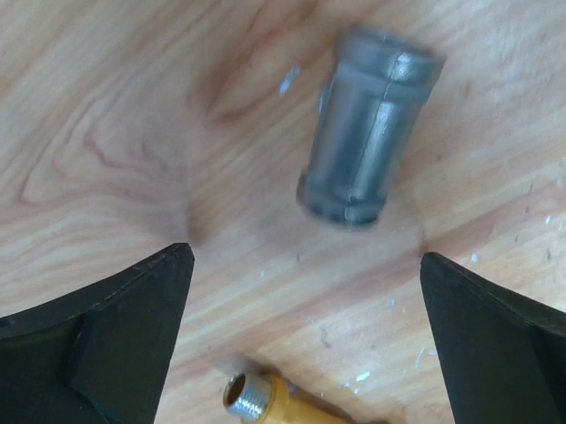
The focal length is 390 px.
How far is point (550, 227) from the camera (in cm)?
14.4
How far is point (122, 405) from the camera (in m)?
0.097
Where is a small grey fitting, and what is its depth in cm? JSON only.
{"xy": [373, 96], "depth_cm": 10.2}
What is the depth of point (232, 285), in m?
0.167
